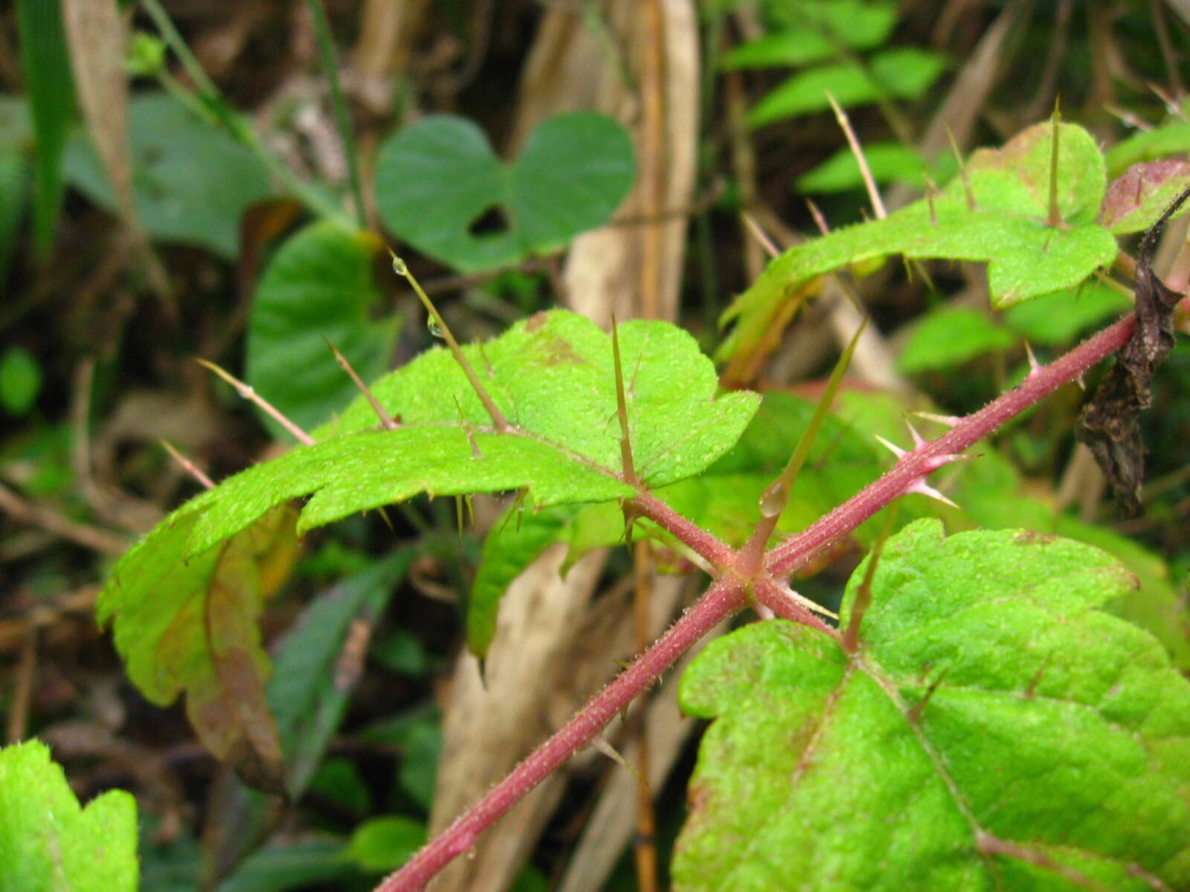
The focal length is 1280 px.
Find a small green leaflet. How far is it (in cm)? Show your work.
Position in the image: (967, 231)
Opposite edges: (724, 313), (1106, 184)
Apparent span = sqrt((1106 - 724)^2 + (313 - 184)^2) = 403 px
True span: about 5.0 cm
Depth = focal length * true span / apparent span = 1280 * 5.0 / 403 = 15.9 cm
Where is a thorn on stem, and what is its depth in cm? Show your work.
Position in the image: (452, 343)
Opposite edges: (390, 247), (505, 428)
Apparent span = sqrt((505 - 390)^2 + (428 - 247)^2) = 214 px
True span: about 2.5 cm
Depth = focal length * true span / apparent span = 1280 * 2.5 / 214 = 15.0 cm
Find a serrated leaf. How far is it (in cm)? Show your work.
Position in the image: (467, 444)
Opposite edges: (119, 563), (709, 363)
Apparent span = sqrt((709 - 119)^2 + (563 - 363)^2) = 623 px
True span: about 7.0 cm
Depth = focal length * true span / apparent span = 1280 * 7.0 / 623 = 14.4 cm
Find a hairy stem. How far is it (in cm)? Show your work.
Position in the image: (684, 529)
Opposite edges: (634, 496), (732, 563)
Apparent span = sqrt((732 - 634)^2 + (563 - 496)^2) = 119 px
True span: about 1.3 cm
Depth = focal length * true span / apparent span = 1280 * 1.3 / 119 = 14.0 cm
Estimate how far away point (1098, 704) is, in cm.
12.0
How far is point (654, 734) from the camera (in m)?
0.230
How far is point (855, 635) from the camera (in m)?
0.126
